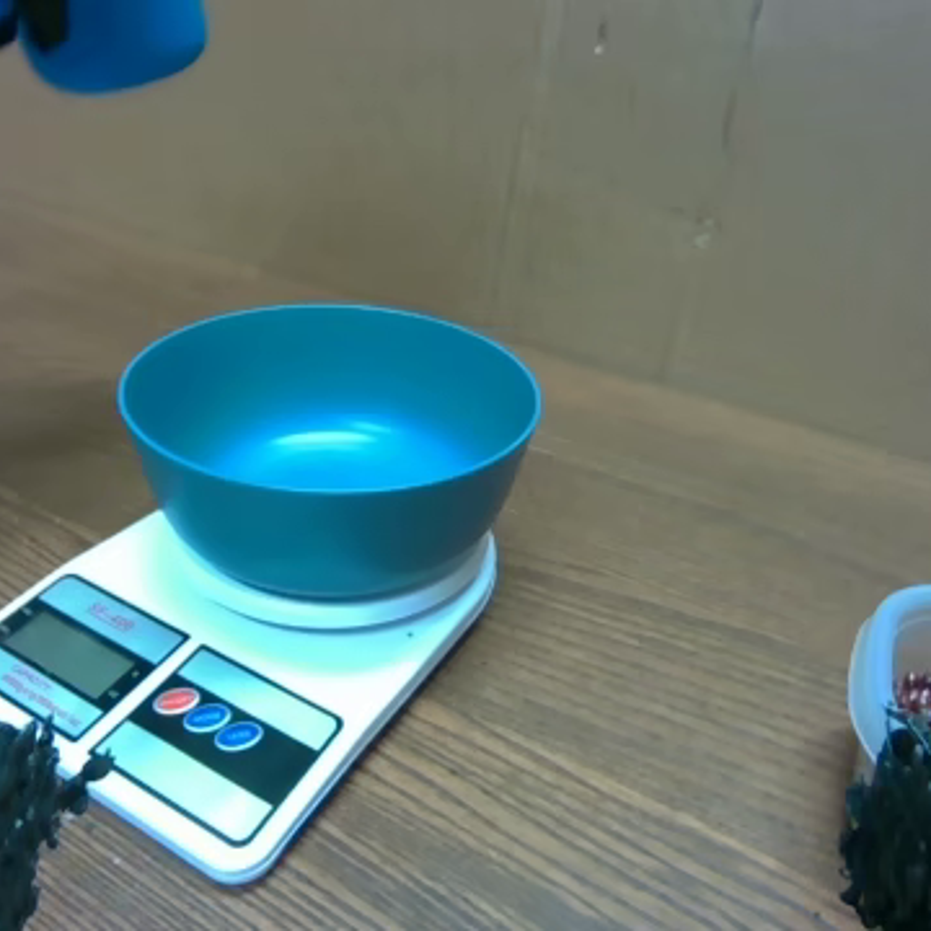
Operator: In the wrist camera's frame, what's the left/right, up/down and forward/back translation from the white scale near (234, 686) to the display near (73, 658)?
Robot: left: 62 mm, then up: 9 mm, then forward: 6 mm
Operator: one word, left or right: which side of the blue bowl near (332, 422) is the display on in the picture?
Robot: left
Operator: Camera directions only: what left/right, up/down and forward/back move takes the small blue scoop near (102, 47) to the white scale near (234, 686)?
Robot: right: 67 mm, then down: 254 mm, then back: 41 mm
